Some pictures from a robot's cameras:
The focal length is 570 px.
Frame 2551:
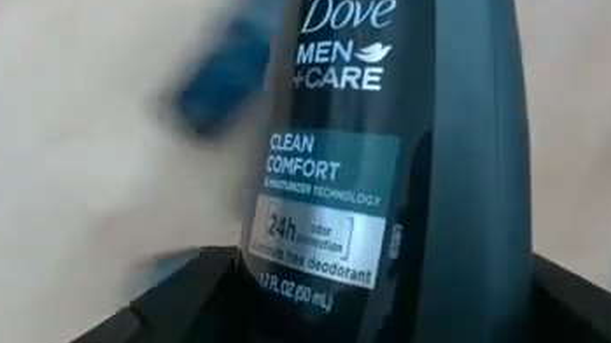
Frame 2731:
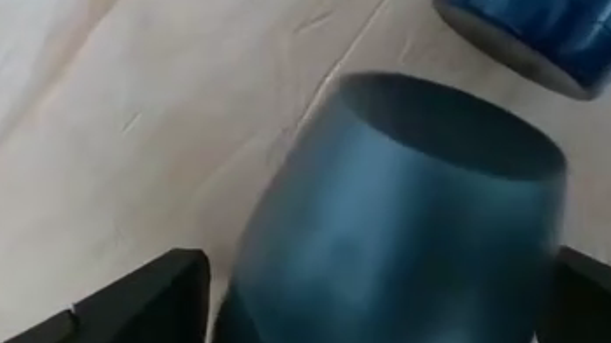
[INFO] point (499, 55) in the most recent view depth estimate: 88 mm
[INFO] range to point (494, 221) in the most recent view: 77 mm
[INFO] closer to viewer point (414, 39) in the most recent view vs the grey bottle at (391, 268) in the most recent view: the grey bottle at (391, 268) in the most recent view
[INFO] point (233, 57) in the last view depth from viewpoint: 100 mm
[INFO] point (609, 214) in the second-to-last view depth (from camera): 290 mm
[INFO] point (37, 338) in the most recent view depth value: 67 mm
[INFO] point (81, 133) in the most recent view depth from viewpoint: 105 mm
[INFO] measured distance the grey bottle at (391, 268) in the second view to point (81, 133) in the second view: 64 mm
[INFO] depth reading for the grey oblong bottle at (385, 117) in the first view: 76 mm
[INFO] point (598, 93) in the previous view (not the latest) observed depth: 301 mm
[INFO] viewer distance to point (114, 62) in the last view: 102 mm
